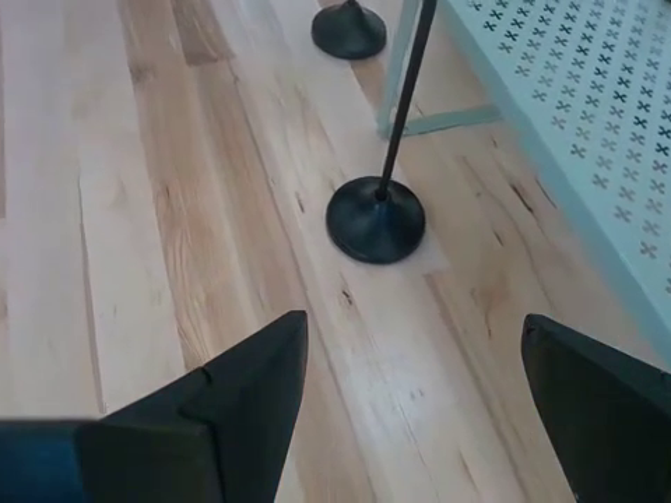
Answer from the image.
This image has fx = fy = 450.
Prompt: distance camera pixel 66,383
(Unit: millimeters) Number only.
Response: 253

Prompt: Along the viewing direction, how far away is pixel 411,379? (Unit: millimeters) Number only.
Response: 259

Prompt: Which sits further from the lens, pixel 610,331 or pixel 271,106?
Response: pixel 271,106

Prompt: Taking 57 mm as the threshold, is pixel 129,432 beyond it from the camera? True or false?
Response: false

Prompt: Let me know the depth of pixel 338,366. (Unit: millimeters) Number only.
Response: 262

